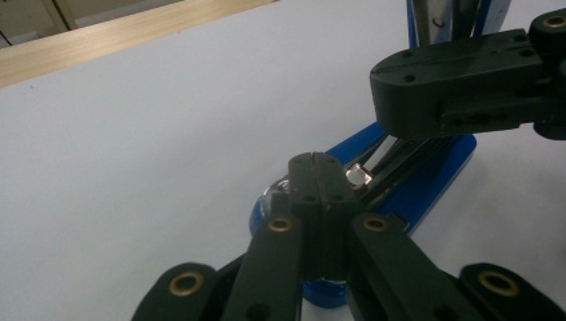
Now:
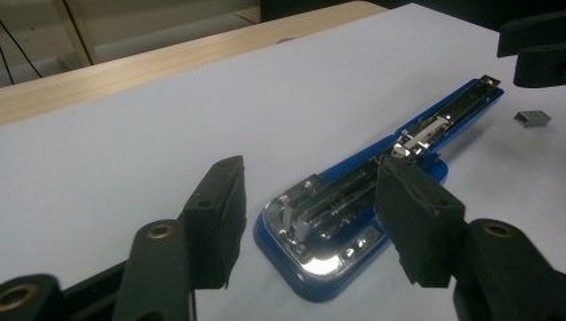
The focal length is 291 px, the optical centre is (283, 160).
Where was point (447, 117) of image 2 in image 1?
hidden
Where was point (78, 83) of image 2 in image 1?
[43, 54]
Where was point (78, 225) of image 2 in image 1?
[37, 223]
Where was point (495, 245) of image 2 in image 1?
on the gripper
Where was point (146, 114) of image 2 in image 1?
[120, 87]
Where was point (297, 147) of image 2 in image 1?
[297, 120]
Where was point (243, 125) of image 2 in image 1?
[234, 96]
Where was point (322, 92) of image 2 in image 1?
[324, 56]
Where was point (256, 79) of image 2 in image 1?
[248, 43]
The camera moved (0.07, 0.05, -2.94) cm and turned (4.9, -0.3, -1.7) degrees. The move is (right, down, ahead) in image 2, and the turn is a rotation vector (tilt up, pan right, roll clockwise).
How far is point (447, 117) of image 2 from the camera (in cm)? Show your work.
Match in image 1: hidden, so can't triangulate
Depth ~ 19.6 cm
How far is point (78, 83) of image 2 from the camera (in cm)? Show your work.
Match in image 1: (43, 54)
Lens distortion: small
With the camera's turn undone = (43, 54) rotated by (-4.9, 0.3, 1.7) degrees = (55, 75)
Parallax in x = 55 - 78 = -23 px
Pixels from centre = 55 - 283 = -228 px
Depth = (focal length * move right - pixels from centre * move ahead) / parallax = (291 * 0.07 - (-228) * (-2.94)) / (-23) = (20.37 - 670.32) / (-23) = -649.95 / (-23) = 28.3 cm
